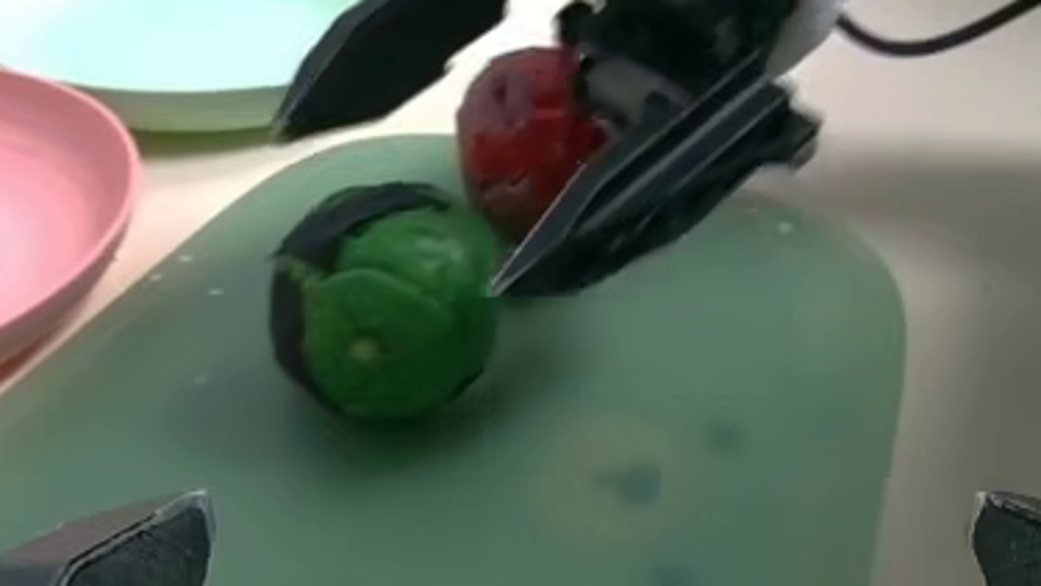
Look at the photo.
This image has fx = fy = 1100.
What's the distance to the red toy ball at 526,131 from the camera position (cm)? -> 29.9cm.
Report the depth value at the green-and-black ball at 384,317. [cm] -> 23.6cm.
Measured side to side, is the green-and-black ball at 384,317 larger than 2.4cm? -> Yes.
